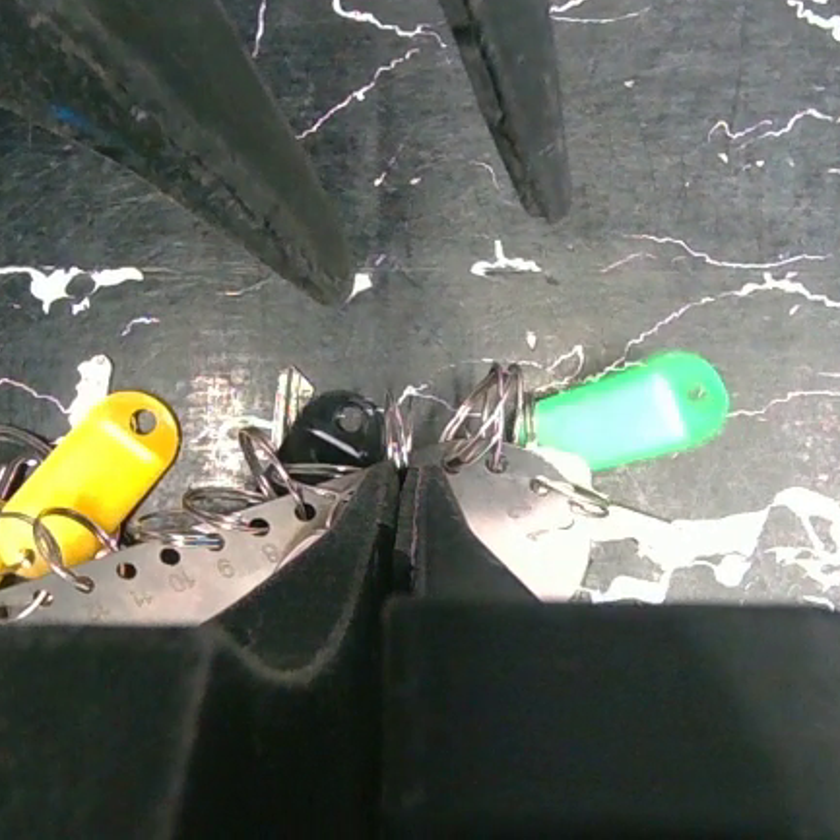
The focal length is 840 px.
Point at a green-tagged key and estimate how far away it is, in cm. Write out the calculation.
Location: (643, 414)
Endpoints: (556, 447), (722, 382)
Apparent span = sqrt((722 - 556)^2 + (447 - 382)^2) = 178 px
Actual span: about 4.0 cm
Distance from the camera = focal length * actual span / apparent span = 840 * 4.0 / 178 = 18.9 cm
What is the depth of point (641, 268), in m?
0.205
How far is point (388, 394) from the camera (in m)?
0.200
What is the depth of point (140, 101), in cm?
7.8
